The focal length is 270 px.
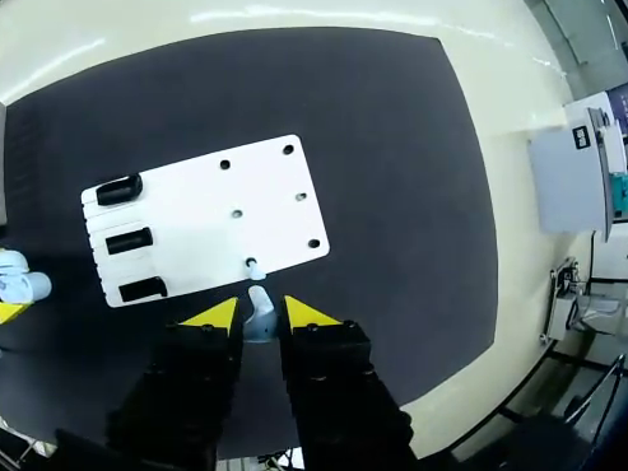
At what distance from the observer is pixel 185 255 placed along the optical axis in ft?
0.96

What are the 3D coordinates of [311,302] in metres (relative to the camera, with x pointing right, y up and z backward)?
(-0.002, -0.087, -0.344)

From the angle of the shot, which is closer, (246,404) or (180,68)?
(180,68)

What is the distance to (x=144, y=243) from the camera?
26.0cm

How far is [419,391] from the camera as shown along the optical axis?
41.6 centimetres

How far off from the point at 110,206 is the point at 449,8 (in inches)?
34.13

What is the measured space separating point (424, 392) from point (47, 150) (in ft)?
2.44

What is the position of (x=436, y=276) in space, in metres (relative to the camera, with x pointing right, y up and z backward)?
(0.201, -0.071, -0.406)

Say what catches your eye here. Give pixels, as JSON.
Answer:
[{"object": "small pale earbud", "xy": [257, 308]}]

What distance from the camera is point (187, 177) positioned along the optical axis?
11.36 inches

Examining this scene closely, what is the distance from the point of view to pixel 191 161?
11.37 inches

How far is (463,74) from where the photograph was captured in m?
0.44

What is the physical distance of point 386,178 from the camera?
372 millimetres

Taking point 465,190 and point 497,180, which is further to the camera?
point 497,180

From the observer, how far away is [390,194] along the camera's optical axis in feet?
1.23

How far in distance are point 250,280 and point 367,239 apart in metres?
0.16

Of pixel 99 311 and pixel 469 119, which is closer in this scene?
pixel 99 311

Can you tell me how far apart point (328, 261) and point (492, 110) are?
52.3 cm
